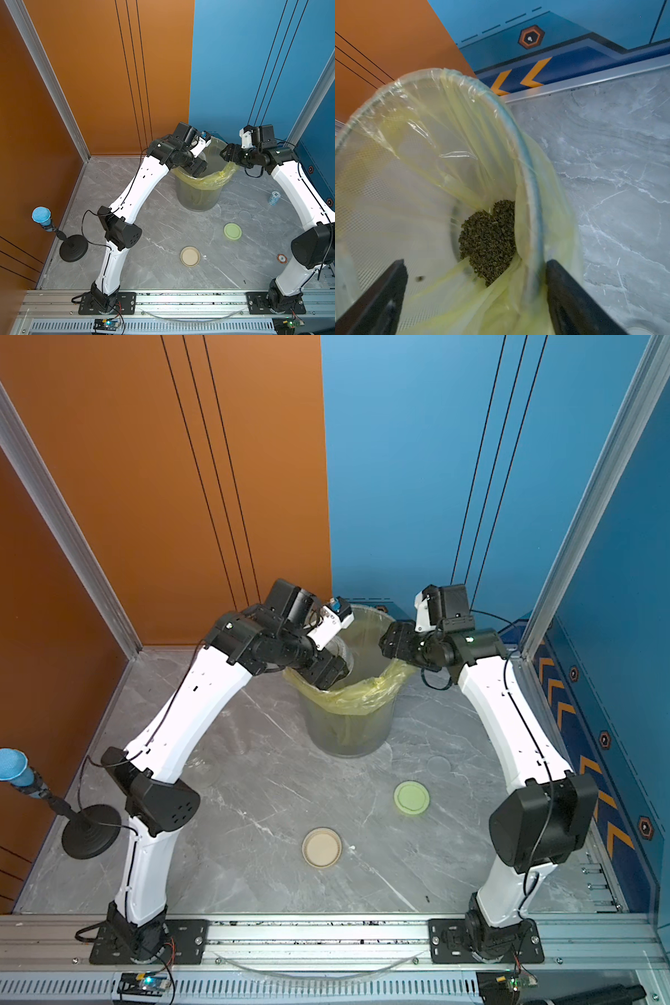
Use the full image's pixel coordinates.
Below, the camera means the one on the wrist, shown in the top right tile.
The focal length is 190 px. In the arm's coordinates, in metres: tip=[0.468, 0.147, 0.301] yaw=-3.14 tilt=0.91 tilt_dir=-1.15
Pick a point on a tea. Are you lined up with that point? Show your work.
Tea: at (487, 240)
Spot straight below the gripper: (550, 246)
Offset right in the picture ~ -0.089 m
Offset up in the picture ~ 0.009 m
Picture right, in the arm's axes = (cos(yaw), sin(yaw)) = (cos(-3.14), sin(-3.14)) = (-1.000, -0.002)
Picture up, in the arm's axes = (-sin(yaw), cos(yaw)) = (0.002, -1.000)
Move = offset right * picture right + offset up * picture up = -0.089 * (-1.000, -0.002) + 0.009 * (0.002, -1.000) = (0.089, -0.009) m
Goal = tip + move = (0.468, 0.147) + (0.089, -0.009) = (0.557, 0.138) m
Length of the move = sqrt(0.089**2 + (-0.009)**2) = 0.089 m
Lined up (within 0.02 m)? 0.089 >= 0.02, so no
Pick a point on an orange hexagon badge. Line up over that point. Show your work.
Orange hexagon badge: at (530, 36)
Spot straight below the gripper: (550, 246)
Offset right in the picture ~ 0.022 m, after correcting for the viewing angle (in raw pixels, the point is left of the landing spot)
Offset up in the picture ~ 0.335 m
Picture right, in the arm's axes = (cos(yaw), sin(yaw)) = (cos(-3.14), sin(-3.14)) = (-1.000, -0.002)
Picture up, in the arm's axes = (-sin(yaw), cos(yaw)) = (0.002, -1.000)
Move = offset right * picture right + offset up * picture up = 0.022 * (-1.000, -0.002) + 0.335 * (0.002, -1.000) = (-0.021, -0.335) m
Goal = tip + move = (0.468, 0.147) + (-0.021, -0.335) = (0.447, -0.188) m
Length of the move = sqrt((-0.021)**2 + (-0.335)**2) = 0.336 m
Lined up already (within 0.02 m)? 0.336 >= 0.02, so no
